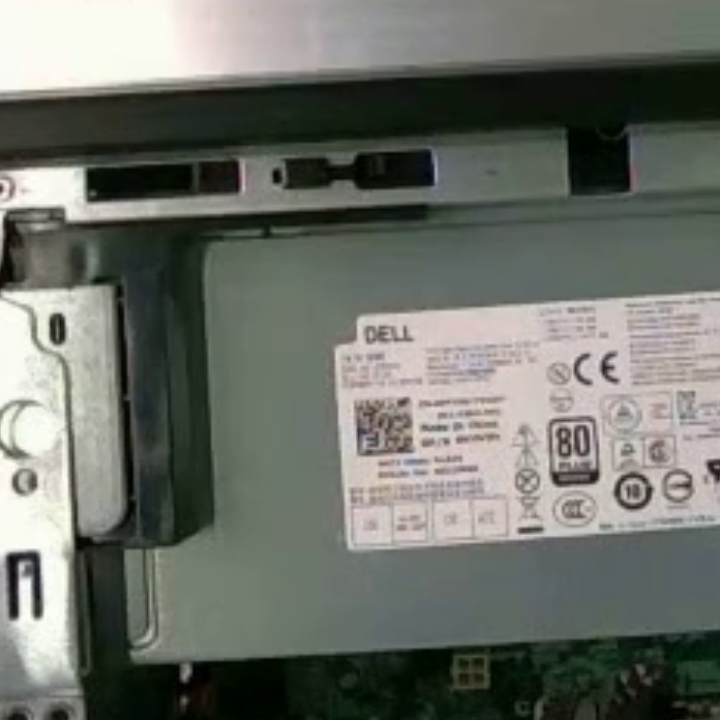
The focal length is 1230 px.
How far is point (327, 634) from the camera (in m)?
0.22
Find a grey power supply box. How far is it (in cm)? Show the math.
Pixel: (498, 429)
Endpoints: (473, 219), (498, 641)
Apparent size = √((498 - 473)² + (641 - 219)²) = 423 px
Real size ≈ 7.7 cm
Depth = focal length × real size / apparent size = 1230 × 7.7 / 423 = 22.4 cm
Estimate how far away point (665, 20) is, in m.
0.39
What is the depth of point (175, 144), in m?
0.21
